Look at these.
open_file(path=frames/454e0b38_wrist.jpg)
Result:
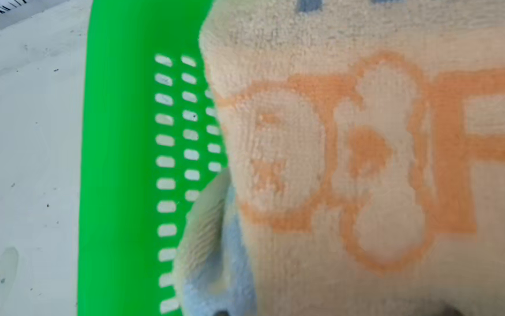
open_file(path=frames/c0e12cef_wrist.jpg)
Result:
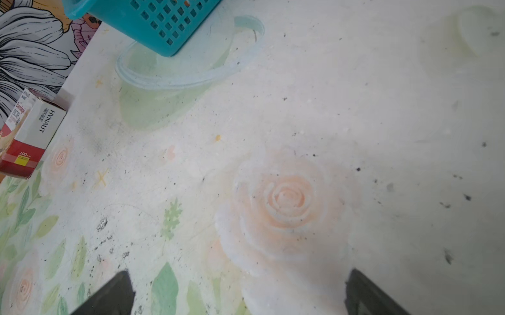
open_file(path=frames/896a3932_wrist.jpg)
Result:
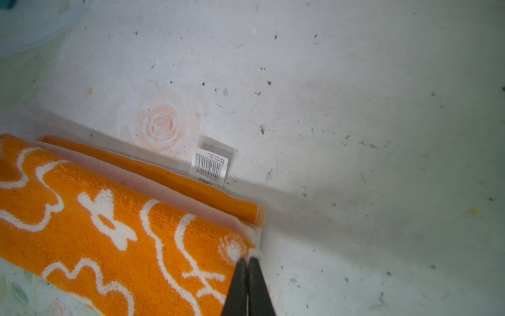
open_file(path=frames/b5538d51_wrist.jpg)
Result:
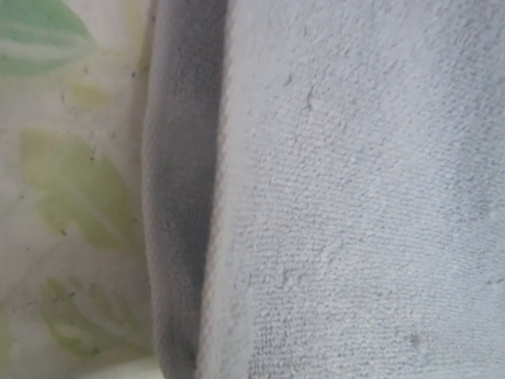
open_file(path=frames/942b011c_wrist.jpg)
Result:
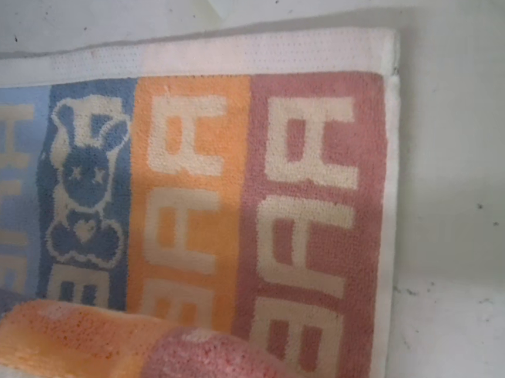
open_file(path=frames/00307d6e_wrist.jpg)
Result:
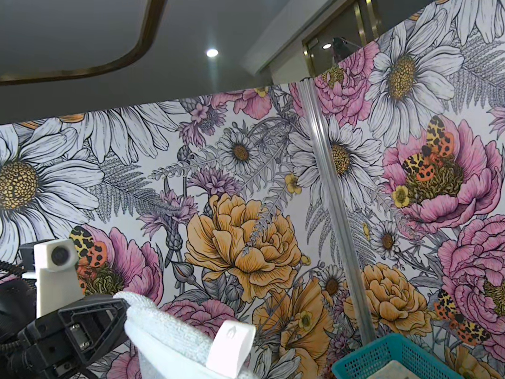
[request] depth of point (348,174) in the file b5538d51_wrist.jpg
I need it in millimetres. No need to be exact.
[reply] 108 millimeters
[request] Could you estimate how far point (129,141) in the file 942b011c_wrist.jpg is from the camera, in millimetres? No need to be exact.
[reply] 216 millimeters
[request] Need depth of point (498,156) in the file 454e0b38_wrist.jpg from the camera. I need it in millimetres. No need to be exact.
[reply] 79 millimeters
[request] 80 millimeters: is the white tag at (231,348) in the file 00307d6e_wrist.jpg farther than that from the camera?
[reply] yes
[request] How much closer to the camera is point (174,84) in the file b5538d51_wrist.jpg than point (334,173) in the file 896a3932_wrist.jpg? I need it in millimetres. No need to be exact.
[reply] 22 millimeters
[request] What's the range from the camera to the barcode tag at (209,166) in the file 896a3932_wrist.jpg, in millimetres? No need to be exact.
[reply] 138 millimeters
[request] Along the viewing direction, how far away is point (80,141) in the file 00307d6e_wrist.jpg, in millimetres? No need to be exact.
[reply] 770 millimeters
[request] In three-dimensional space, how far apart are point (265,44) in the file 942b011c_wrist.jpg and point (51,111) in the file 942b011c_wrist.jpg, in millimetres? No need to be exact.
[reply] 130 millimeters
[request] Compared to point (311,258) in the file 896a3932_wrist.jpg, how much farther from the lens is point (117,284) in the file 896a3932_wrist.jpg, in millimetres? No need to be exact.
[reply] 25 millimeters
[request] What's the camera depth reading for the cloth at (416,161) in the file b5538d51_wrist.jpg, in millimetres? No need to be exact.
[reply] 118 millimeters
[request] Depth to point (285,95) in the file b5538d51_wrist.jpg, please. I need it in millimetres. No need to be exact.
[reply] 99 millimeters
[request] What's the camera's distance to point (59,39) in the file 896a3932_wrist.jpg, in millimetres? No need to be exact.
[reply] 177 millimeters
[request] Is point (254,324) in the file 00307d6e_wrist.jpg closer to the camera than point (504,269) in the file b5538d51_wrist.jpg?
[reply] no
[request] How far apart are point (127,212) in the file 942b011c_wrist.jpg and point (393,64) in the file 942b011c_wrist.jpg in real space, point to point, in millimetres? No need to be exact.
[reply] 143 millimeters
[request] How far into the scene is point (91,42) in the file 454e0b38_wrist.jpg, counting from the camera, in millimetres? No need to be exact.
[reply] 146 millimeters
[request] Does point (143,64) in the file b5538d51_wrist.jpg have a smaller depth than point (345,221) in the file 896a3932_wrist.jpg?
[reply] yes
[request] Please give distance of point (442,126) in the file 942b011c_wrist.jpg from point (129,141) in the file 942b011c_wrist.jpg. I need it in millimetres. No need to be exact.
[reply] 149 millimeters
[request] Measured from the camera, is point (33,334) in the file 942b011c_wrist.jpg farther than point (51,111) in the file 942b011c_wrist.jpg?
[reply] no
